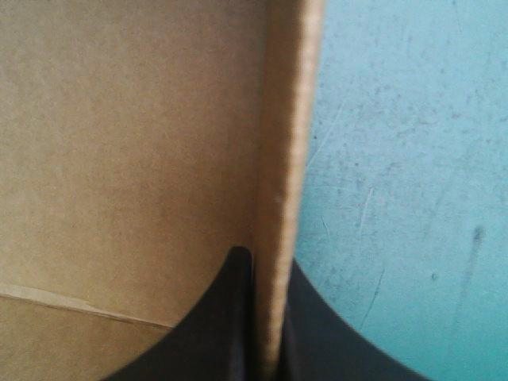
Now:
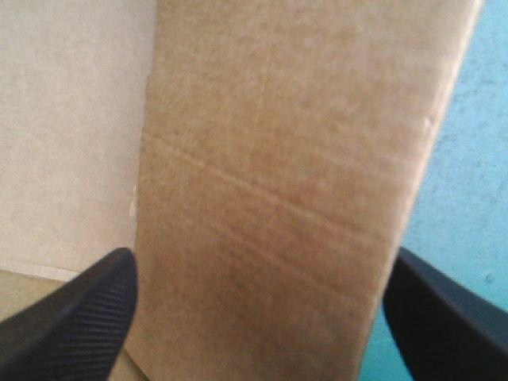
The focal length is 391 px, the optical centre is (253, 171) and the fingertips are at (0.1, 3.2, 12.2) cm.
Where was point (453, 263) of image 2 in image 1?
[405, 264]
